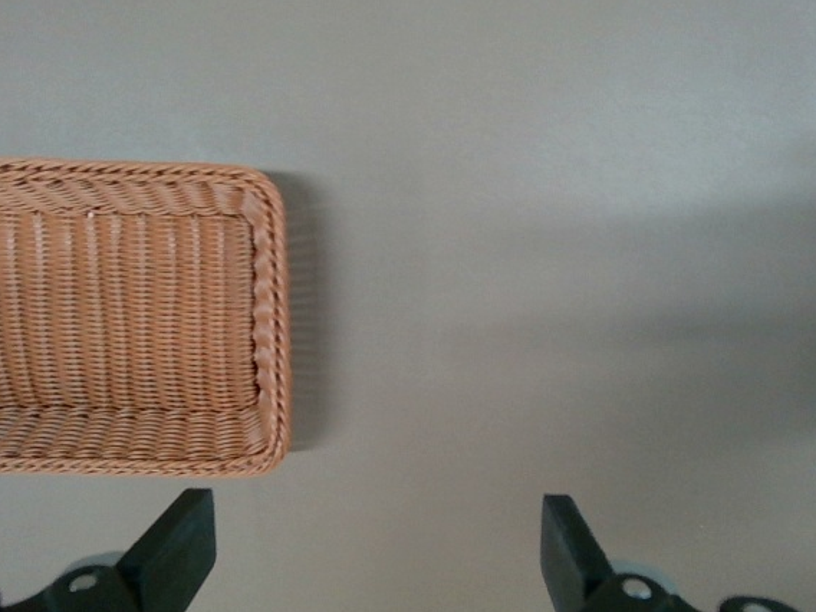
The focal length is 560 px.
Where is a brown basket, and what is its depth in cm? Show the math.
Pixel: (119, 289)
Opposite edges: (119, 163), (119, 473)
Size in pixels = 473 - 163 = 310 px
True size ≈ 24.4 cm
Depth = focal length × true size / size in pixels = 560 × 24.4 / 310 = 44.1 cm
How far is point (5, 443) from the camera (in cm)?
45.8
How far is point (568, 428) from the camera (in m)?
0.525
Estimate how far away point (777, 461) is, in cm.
54.2
